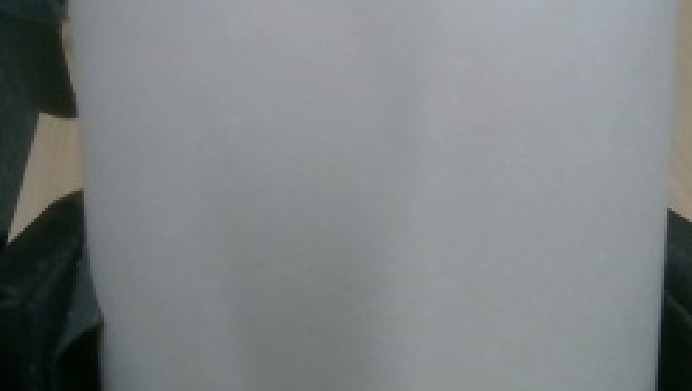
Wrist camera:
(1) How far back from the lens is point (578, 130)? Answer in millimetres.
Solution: 62 mm
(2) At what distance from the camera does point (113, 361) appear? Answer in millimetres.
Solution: 72 mm
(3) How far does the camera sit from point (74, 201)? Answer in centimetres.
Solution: 8.5 cm
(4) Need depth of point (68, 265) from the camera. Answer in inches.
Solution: 2.8 in
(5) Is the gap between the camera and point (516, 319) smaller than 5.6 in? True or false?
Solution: True
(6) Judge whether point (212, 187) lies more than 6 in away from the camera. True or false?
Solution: False
